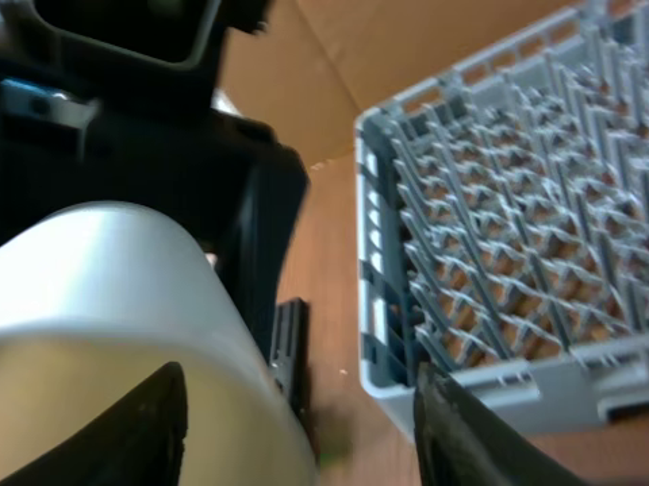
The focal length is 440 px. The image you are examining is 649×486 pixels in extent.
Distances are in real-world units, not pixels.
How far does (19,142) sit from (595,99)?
655 mm

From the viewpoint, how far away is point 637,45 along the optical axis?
0.593 metres

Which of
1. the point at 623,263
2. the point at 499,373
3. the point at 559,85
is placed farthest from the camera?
the point at 559,85

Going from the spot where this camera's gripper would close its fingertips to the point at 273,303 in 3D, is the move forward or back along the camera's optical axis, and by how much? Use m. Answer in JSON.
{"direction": "forward", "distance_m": 0.027}

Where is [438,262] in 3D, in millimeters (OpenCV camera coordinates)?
(139, 24, 549)

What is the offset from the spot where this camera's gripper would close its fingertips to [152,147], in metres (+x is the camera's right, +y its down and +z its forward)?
(-0.046, -0.064, 0.037)

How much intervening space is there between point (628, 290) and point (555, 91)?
1.086 ft

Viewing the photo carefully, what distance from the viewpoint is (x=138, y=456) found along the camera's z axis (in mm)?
67

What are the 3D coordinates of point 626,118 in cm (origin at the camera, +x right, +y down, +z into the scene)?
(35.5, -14.7, 53.7)

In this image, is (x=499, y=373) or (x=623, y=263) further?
(x=623, y=263)

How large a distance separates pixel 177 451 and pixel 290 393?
456 millimetres

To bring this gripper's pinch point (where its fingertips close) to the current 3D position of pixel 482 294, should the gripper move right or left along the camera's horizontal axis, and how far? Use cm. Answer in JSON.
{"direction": "right", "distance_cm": 16.1}

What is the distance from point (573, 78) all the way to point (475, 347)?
40.8 cm

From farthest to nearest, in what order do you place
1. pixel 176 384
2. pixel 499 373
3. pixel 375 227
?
pixel 375 227, pixel 499 373, pixel 176 384

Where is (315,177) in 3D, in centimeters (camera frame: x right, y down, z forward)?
(-1.9, -13.1, 88.0)

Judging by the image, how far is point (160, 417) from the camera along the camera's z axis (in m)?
0.075

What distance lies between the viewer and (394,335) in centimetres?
46.8

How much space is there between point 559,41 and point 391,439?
0.573 meters

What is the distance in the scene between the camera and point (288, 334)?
1.958ft

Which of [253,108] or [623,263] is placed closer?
[623,263]

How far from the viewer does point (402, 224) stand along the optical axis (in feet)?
2.042

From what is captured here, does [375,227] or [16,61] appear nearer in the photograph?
[16,61]

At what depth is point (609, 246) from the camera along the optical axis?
0.442 metres

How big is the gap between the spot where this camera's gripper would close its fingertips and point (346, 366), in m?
0.456

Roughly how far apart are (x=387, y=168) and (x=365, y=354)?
35.2 centimetres

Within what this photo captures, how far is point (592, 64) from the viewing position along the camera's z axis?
1.989ft

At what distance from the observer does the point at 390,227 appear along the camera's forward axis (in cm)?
59.2
